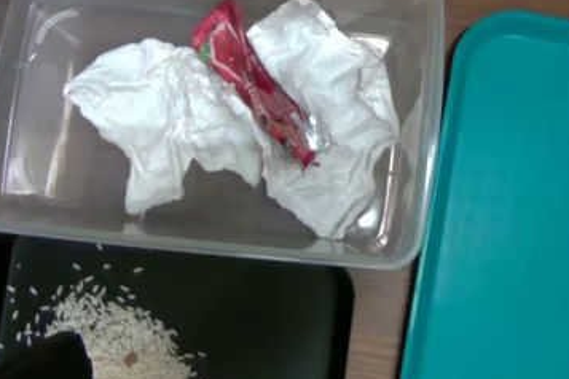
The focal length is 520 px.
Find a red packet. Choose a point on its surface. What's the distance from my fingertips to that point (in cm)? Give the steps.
Where the fingertips would meet: at (334, 362), depth: about 9.5 cm
Red packet: at (222, 46), depth: about 36.3 cm
Ahead = object depth - fingertip depth = 36.3 - 9.5 = 26.8 cm
Right of the fingertips: about -8.1 cm
Down from the fingertips: about -12.6 cm
Straight-line distance = sqrt(ahead^2 + right^2 + down^2) = sqrt(26.8^2 + (-8.1)^2 + (-12.6)^2) = 30.7 cm
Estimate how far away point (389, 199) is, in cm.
39.8
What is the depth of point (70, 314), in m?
0.388
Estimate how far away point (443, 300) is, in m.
0.397
